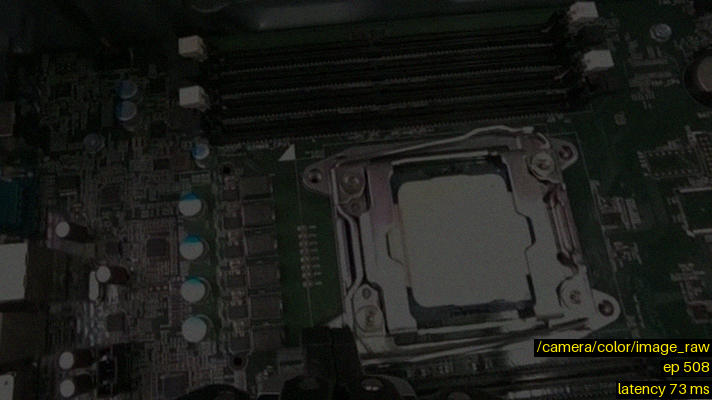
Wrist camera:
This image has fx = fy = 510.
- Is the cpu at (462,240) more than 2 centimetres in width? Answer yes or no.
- yes
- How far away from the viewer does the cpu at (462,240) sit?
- It's 17.2 centimetres away.
